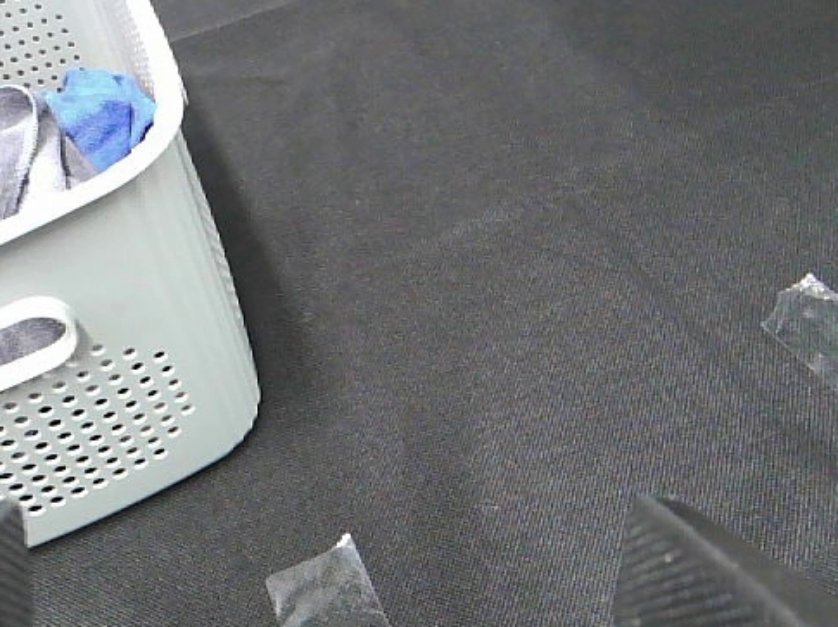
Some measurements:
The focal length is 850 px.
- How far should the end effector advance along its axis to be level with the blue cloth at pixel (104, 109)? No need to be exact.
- 43 centimeters
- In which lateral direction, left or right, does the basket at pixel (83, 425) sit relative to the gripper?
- left
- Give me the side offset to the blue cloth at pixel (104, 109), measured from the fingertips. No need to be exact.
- left by 13 centimeters
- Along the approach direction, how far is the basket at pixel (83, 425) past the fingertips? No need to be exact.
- 23 centimeters
